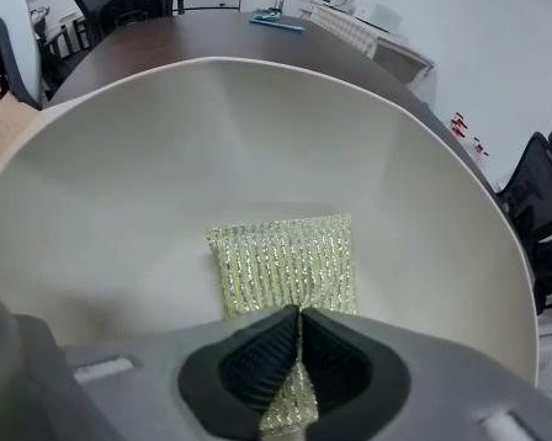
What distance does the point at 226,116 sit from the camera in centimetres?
10.7

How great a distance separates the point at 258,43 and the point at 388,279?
511mm

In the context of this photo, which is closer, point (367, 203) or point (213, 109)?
point (213, 109)

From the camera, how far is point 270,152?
0.123 meters

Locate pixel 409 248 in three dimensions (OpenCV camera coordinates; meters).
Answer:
(0.095, 0.020, 0.114)

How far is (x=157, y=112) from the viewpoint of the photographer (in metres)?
0.090

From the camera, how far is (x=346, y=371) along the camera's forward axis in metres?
0.064

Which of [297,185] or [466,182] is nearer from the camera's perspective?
[466,182]

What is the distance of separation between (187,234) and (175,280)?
0.107 ft

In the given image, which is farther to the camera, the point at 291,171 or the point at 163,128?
the point at 291,171

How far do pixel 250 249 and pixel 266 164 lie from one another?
5.9cm

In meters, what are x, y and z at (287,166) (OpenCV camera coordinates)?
(0.008, -0.038, 0.129)

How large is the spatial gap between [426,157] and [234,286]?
0.148 metres

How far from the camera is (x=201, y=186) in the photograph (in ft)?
0.416

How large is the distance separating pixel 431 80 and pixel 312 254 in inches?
106.42

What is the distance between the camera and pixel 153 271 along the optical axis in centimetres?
11.7

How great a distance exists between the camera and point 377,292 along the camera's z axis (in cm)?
12.8

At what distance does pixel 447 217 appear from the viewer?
0.092 m

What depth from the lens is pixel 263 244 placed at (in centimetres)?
12.2

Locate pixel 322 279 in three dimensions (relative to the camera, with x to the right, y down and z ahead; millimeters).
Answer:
(30, 39, 118)

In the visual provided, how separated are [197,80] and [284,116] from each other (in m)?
0.055
